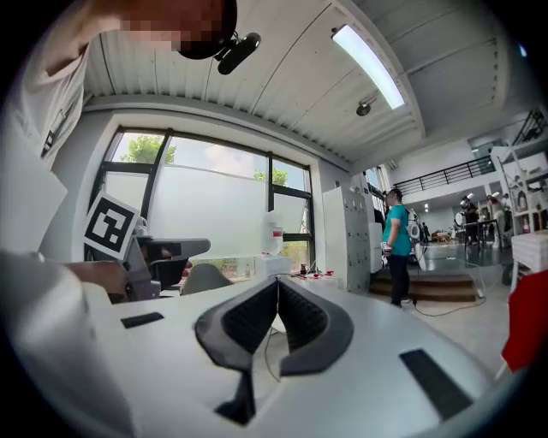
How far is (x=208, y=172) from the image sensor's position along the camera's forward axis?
5.503 ft

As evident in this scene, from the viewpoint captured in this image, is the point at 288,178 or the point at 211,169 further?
the point at 288,178

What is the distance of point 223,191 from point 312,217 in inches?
64.11

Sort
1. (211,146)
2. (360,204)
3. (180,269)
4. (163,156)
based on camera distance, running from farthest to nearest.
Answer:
(360,204) → (211,146) → (163,156) → (180,269)

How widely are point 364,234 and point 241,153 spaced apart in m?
2.544

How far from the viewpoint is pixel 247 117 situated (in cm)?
161.8

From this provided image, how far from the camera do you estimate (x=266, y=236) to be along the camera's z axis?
1.288 meters

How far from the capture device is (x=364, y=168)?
258.0 cm

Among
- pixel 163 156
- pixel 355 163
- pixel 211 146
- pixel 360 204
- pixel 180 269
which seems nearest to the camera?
pixel 180 269

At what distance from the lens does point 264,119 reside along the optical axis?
1.761 meters

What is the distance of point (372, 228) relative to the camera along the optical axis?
2185 mm

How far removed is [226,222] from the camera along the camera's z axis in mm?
1712

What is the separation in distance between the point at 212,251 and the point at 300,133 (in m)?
2.376

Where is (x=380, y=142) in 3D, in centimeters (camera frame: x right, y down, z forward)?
(213.1, -149.3, 198.2)

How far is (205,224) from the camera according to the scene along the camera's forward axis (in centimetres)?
157.0

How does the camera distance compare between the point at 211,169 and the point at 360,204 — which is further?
the point at 360,204

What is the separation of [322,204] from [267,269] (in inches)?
61.80

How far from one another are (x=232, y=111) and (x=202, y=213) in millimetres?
1518

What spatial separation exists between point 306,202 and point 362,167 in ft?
5.581

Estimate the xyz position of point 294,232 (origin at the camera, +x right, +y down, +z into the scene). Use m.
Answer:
(0.328, 0.299, 2.285)

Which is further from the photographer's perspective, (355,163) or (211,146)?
(355,163)

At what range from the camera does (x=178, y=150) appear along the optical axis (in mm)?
1497

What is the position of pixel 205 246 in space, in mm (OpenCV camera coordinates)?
(-114, 51, 192)
